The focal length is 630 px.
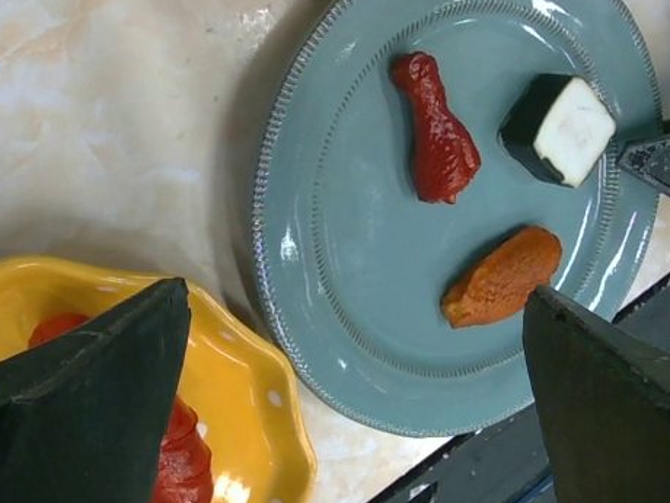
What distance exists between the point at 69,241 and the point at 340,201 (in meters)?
0.10

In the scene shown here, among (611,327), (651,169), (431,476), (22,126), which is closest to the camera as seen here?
(611,327)

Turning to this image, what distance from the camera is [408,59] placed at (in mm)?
247

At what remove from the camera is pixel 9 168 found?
20.5 cm

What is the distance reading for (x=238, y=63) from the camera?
0.750 ft

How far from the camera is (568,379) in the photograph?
4.58 inches

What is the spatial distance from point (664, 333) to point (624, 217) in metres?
0.10

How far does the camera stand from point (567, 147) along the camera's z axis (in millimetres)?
277

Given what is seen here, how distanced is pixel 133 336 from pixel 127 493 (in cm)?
2.8

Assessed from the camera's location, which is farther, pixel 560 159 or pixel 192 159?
pixel 560 159

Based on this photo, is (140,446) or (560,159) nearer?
(140,446)

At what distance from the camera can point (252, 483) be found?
10.60 inches

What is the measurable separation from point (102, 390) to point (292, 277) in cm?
15.7

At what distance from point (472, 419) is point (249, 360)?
0.417ft

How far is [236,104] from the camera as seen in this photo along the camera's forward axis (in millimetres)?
233

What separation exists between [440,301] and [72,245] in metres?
0.16

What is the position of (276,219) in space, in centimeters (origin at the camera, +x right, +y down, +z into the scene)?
(-2.3, -1.3, 24.7)

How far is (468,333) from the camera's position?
0.991ft

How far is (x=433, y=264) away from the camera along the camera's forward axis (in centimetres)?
28.8

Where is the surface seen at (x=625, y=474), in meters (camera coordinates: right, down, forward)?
(0.043, 0.033, 0.093)

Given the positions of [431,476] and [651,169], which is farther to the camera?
[431,476]

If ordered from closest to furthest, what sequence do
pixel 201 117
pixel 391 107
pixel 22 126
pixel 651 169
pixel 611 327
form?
pixel 611 327 → pixel 22 126 → pixel 201 117 → pixel 391 107 → pixel 651 169

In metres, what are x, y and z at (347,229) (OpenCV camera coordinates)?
(0.005, -0.009, 0.267)
